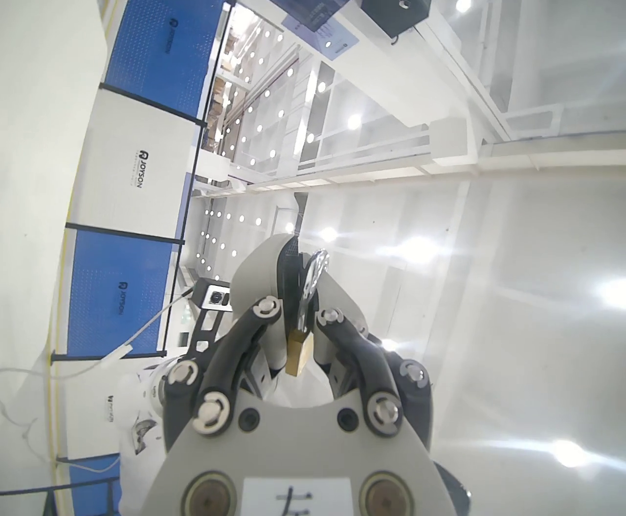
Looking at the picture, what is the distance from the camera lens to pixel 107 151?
2.288 metres

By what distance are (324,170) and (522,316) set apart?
6.546 metres

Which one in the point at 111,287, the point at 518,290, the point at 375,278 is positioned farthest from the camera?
the point at 375,278

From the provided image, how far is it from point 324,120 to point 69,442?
33.760 feet

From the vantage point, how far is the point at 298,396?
8577 mm

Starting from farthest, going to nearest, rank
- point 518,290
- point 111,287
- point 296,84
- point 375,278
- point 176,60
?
point 296,84 > point 375,278 > point 518,290 > point 111,287 > point 176,60

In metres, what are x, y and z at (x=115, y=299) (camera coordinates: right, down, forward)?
(-2.205, 0.486, 2.641)

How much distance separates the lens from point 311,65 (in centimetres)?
861.6

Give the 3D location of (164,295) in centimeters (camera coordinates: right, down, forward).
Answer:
(-174.2, 47.0, 287.1)

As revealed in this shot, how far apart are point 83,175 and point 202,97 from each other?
1.486 metres

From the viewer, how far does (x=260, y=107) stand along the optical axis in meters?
10.181

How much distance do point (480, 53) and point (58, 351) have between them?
8.307m

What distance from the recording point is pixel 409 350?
564.8 centimetres

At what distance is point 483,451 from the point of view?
4.027 m

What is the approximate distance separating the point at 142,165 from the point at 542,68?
6.406 m

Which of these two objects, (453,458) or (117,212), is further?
(453,458)

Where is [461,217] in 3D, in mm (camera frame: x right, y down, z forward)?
(3367, -869, 4896)

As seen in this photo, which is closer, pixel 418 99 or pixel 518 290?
pixel 418 99

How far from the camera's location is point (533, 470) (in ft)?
10.920

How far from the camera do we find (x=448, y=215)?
16.988 feet

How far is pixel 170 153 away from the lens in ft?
8.329

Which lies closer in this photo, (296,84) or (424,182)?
(424,182)

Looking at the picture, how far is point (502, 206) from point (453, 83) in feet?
8.301
